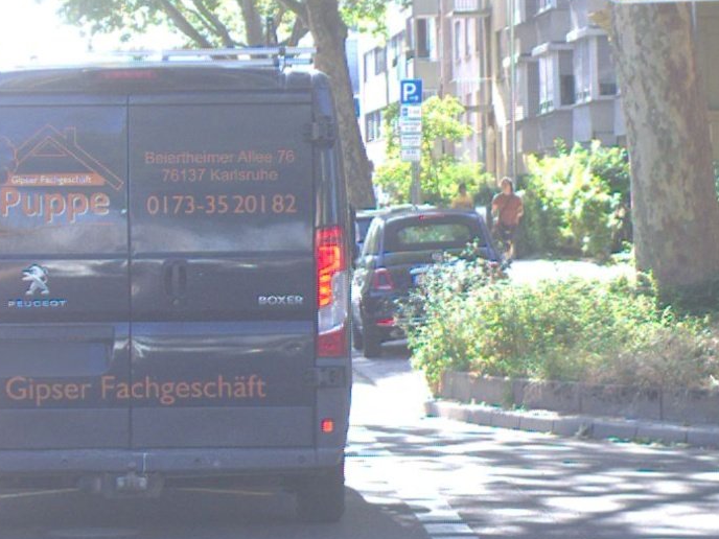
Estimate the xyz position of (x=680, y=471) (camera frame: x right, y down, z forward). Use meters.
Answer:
(1.82, 1.14, 20.47)

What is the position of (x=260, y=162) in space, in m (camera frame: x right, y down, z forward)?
(-0.43, -0.47, 15.81)

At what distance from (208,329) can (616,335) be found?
11464mm

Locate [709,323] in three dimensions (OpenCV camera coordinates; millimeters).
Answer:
(2636, 406, 27244)

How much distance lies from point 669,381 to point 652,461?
287cm

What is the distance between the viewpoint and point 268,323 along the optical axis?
15.8 m

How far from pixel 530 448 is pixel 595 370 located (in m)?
2.84

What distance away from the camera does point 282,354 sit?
15817 mm

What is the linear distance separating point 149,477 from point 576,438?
8.74 m

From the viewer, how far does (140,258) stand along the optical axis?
1585cm

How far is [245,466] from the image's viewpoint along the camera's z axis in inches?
620

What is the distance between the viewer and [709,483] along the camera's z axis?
64.0 ft

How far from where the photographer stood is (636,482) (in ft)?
64.1

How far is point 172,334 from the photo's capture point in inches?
621

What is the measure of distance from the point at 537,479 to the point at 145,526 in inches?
138

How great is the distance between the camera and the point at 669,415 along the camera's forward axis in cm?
2423

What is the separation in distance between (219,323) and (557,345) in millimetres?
11633

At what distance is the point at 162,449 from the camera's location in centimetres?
1587
